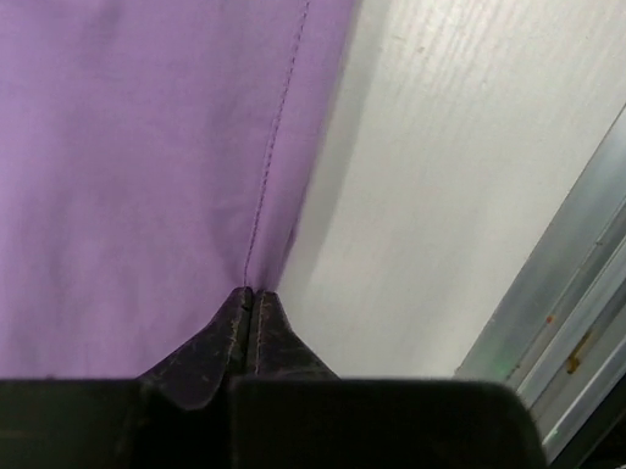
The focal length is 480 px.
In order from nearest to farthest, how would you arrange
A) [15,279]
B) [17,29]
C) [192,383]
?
[192,383], [17,29], [15,279]

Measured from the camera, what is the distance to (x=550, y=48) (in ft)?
0.476

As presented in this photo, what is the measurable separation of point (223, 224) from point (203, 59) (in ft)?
0.177

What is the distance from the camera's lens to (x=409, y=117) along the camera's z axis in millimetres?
152

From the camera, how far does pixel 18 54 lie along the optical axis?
140mm

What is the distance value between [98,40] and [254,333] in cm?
10.1

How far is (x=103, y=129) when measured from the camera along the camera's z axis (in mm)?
151

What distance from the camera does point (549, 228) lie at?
0.169 metres

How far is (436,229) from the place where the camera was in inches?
6.56

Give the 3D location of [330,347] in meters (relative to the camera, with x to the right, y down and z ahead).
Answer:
(0.006, 0.044, 0.185)

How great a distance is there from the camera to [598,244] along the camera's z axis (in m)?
0.176

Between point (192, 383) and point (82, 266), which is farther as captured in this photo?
point (82, 266)

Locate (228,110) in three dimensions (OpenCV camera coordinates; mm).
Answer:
(-27, -39, 151)

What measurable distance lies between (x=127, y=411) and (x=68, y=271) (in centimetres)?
15.3

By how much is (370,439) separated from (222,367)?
0.057 m

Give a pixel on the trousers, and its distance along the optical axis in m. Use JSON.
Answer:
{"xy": [76, 135], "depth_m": 0.151}

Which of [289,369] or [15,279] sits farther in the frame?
[15,279]

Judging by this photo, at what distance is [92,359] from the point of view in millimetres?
182
